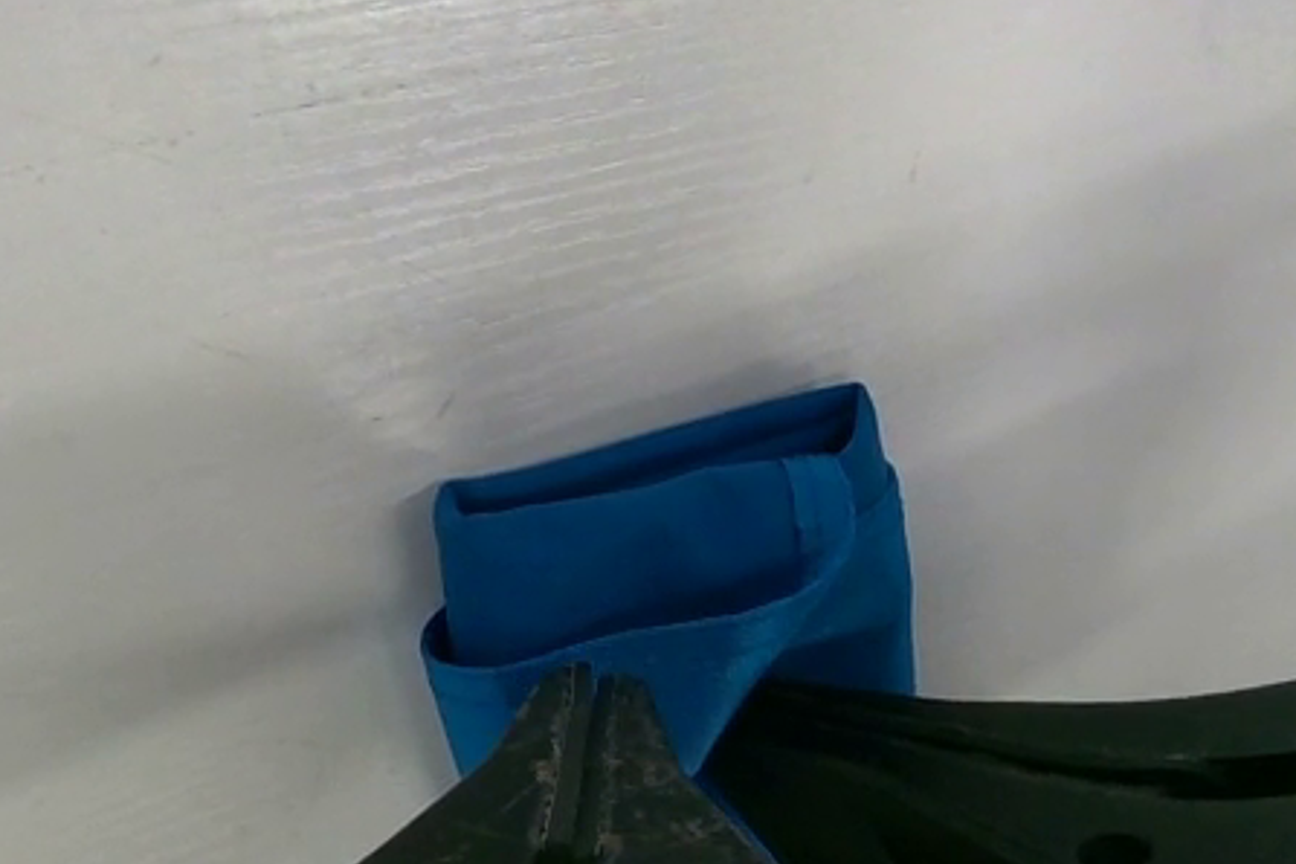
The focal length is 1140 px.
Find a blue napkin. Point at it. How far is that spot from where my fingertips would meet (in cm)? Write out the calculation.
Where the fingertips would meet: pixel (595, 691), depth ~ 14.9 cm
Blue napkin: pixel (705, 558), depth ~ 17.3 cm
Ahead = object depth - fingertip depth = 17.3 - 14.9 = 2.4 cm
Right of the fingertips ~ 1.6 cm
Down from the fingertips ~ -1.8 cm
Straight-line distance = sqrt(ahead**2 + right**2 + down**2) = sqrt(2.4**2 + 1.6**2 + (-1.8)**2) = 3.4 cm
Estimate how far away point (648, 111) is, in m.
0.163
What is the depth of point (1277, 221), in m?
0.230
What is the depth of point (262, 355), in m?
0.152
